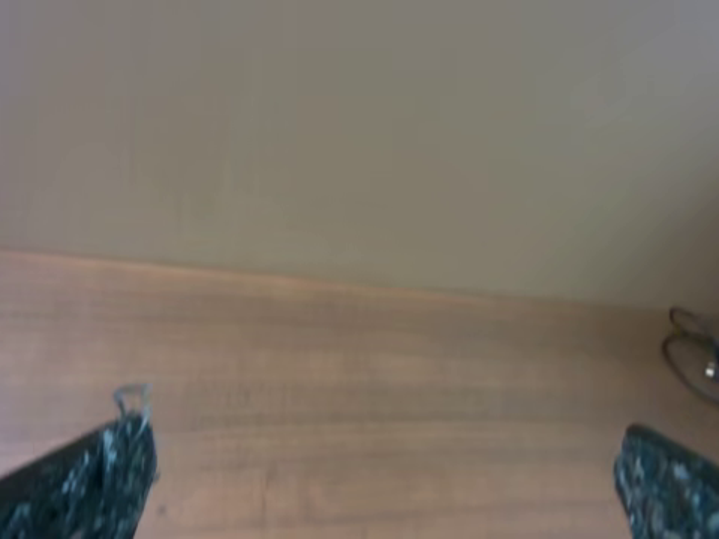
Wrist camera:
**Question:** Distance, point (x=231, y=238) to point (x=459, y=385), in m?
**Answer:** 0.332 m

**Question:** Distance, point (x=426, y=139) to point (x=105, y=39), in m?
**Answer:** 0.342 m

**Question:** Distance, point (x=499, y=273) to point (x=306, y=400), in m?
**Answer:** 0.368 m

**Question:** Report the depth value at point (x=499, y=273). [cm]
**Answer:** 72.0 cm

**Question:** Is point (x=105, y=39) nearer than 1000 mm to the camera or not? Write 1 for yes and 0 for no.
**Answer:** 1

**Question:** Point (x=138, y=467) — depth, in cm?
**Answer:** 9.2 cm

